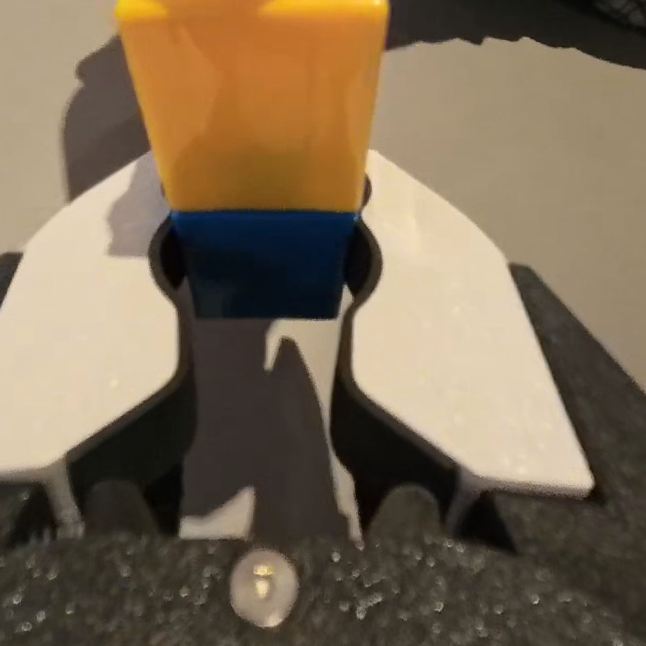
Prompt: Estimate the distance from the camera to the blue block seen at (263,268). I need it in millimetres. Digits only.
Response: 107

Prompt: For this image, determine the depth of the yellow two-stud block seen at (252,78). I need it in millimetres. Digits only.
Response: 67

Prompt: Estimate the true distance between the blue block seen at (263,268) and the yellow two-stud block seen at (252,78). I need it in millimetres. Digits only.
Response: 45

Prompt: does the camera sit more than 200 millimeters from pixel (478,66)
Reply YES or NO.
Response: YES

